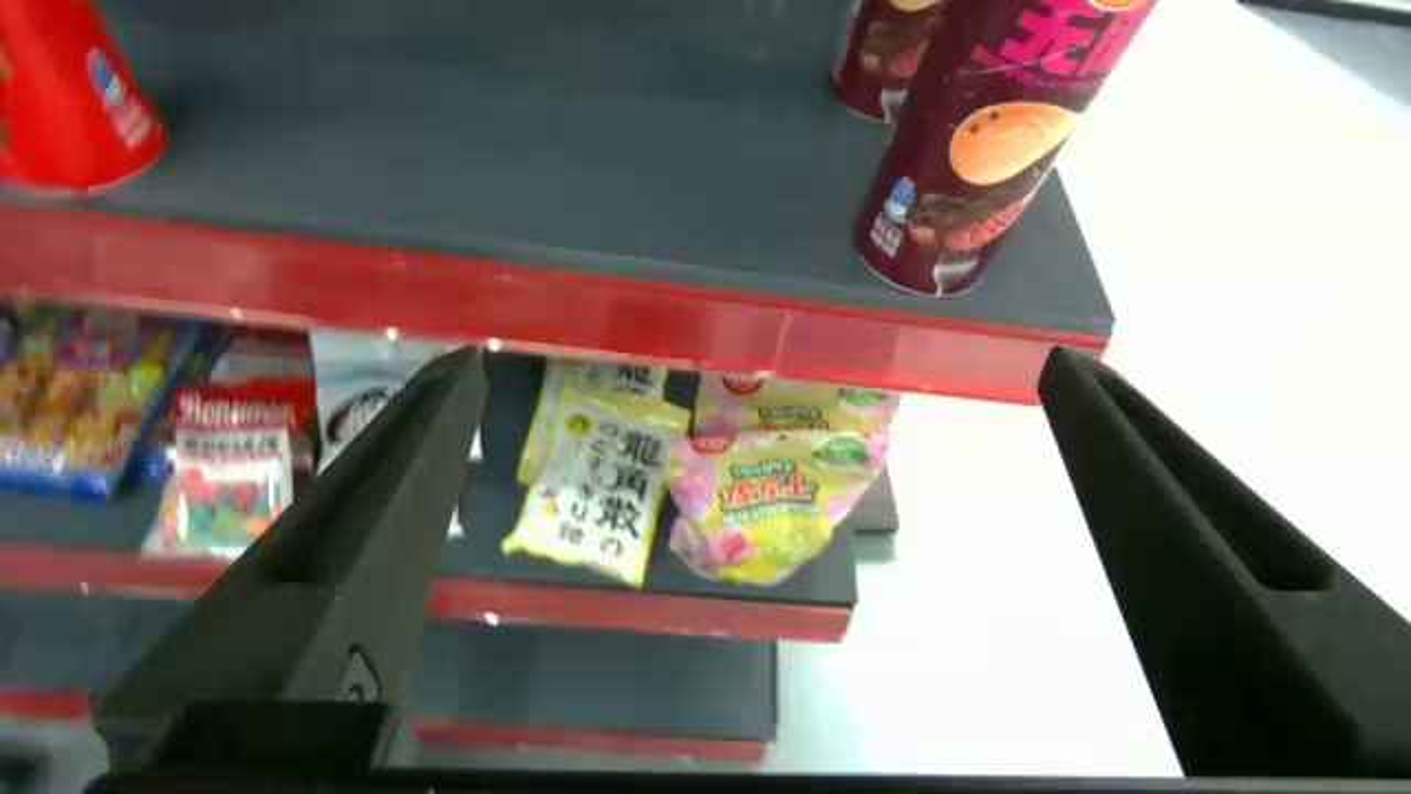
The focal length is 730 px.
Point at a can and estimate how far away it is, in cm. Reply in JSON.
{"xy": [1021, 58], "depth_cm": 23.6}
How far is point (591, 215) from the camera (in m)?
0.335
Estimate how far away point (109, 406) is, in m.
0.653
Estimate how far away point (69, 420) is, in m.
0.642
